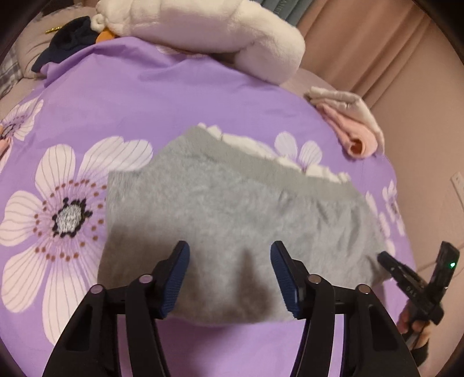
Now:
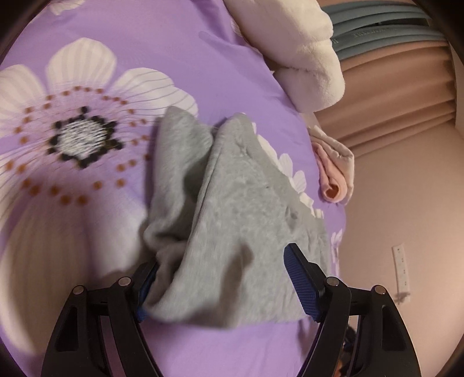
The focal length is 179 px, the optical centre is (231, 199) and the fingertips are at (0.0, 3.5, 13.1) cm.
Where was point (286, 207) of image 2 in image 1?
[280, 192]
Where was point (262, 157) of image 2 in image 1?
[230, 154]
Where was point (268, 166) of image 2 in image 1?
[241, 160]
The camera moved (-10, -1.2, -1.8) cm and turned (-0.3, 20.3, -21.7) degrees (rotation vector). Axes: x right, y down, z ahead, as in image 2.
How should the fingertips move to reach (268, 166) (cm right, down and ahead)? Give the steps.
Same point in image 1: (241, 160)
Lens distortion: small
Corrected for the turn = (241, 160) rotated by (0.3, -20.3, 21.7) degrees = (192, 152)
Parallax in x = 192 - 268 = -76 px
Pixels from centre = 192 - 231 = -39 px
Depth = (focal length × move right - pixels from centre × move ahead) / parallax = (179 × (-10) - (-39) × (-1.8)) / (-76) = (-1790 - 70.2) / (-76) = -1860.2 / (-76) = 24.5 cm
Right of the camera = (x - centre x) × depth / focal length = (268 - 231) × 24.5 / 179 = 5.1 cm
Down from the camera = (y - centre y) × depth / focal length = (166 - 199) × 24.5 / 179 = -4.5 cm
From the fingertips = (right, down, depth) - fingertips = (5.1, -4.5, 24.5) - (0.0, 3.5, 13.1) = (5.1, -8.0, 11.4) cm
Between the fingers? no
